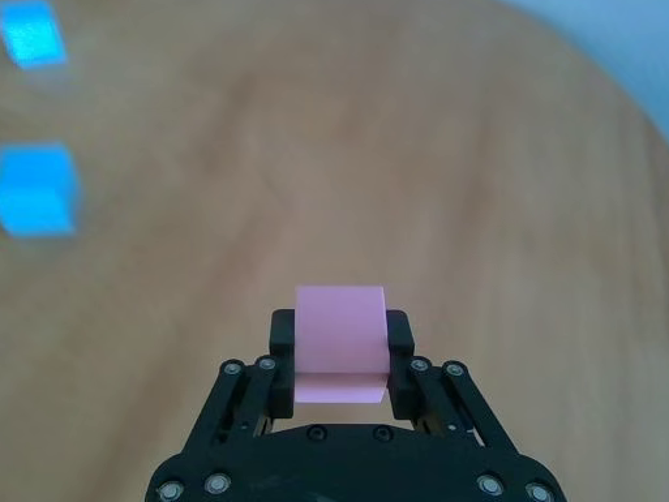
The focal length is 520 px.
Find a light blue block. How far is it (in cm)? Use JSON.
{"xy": [31, 185], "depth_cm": 23.6}
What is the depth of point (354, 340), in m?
0.158
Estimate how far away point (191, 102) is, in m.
0.335
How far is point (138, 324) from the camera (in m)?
0.228
